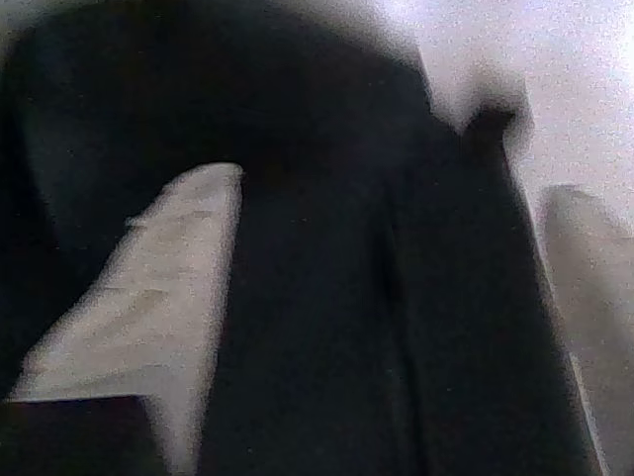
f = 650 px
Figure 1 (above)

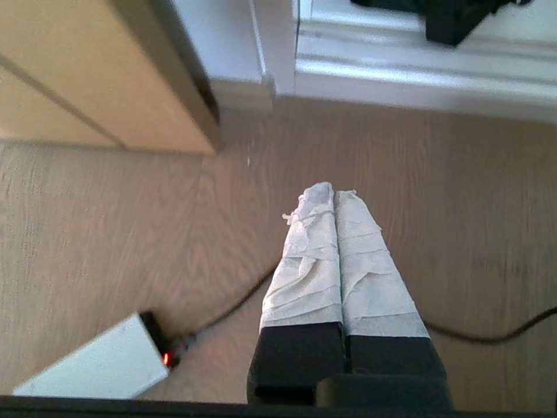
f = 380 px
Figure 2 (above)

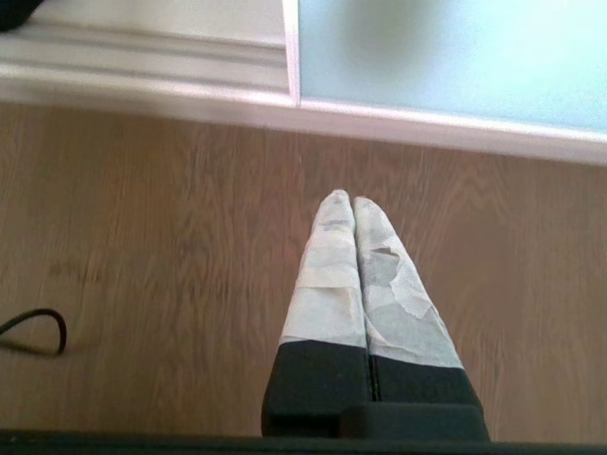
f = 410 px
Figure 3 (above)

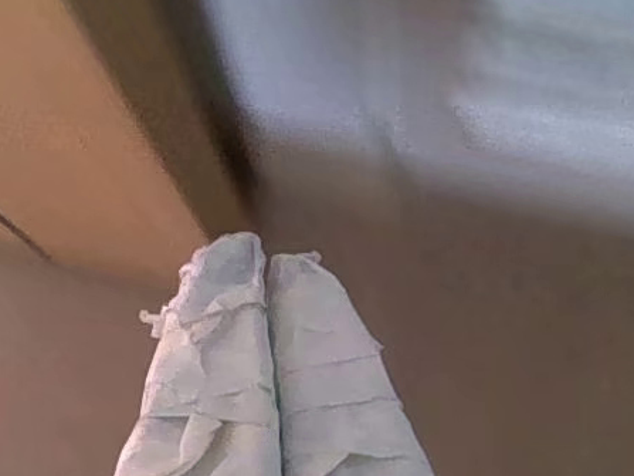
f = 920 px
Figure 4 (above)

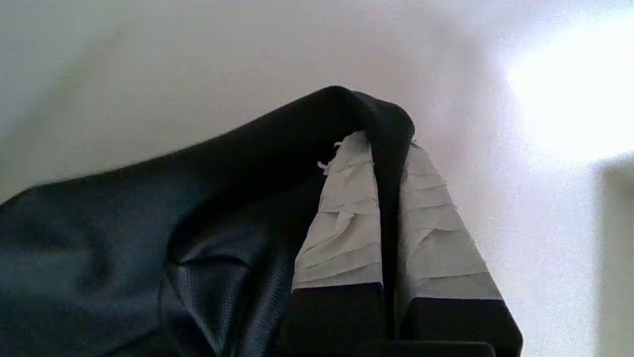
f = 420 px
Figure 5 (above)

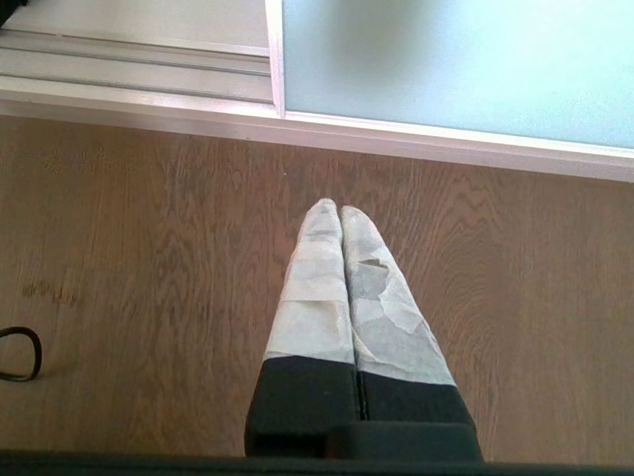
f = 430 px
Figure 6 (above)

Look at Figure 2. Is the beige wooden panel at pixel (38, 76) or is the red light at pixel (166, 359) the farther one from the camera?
The red light

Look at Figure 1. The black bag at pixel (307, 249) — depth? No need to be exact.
11 inches

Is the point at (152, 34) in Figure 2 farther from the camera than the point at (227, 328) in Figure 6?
No

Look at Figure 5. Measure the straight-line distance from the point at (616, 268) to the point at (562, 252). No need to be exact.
6 inches

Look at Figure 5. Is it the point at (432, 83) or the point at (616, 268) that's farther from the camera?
The point at (616, 268)

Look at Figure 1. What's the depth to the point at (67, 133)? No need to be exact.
11 inches

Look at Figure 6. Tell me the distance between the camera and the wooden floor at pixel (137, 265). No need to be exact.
25 inches

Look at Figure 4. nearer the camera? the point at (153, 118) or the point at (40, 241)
The point at (153, 118)

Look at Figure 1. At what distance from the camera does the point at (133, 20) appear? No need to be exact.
12 inches

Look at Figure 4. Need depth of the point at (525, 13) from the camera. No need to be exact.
26 inches

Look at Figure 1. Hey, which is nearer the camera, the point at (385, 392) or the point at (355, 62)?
The point at (385, 392)

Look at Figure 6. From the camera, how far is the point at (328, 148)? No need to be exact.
27 inches

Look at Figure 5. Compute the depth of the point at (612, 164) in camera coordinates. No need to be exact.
27 inches

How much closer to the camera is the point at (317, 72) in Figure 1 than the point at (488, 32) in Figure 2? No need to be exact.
11 inches

